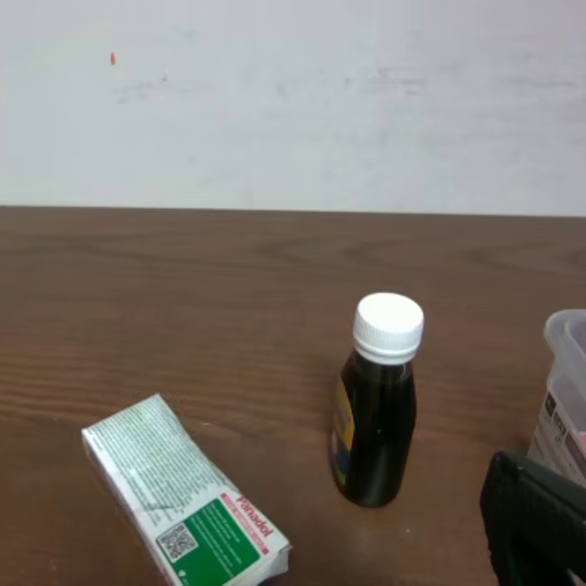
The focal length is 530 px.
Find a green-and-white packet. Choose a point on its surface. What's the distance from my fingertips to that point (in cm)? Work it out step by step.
Where the fingertips would meet: pixel (213, 481), depth ≈ 9.5 cm
Green-and-white packet: pixel (181, 513), depth ≈ 24.1 cm
Ahead = object depth - fingertip depth = 24.1 - 9.5 = 14.6 cm
Right of the fingertips ≈ -1.6 cm
Down from the fingertips ≈ 6.6 cm
Distance = √(ahead² + right² + down²) = √(14.6² + (-1.6)² + 6.6²) = 16.1 cm
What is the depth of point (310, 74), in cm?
52.1
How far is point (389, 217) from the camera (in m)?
0.581
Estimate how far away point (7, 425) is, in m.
0.335
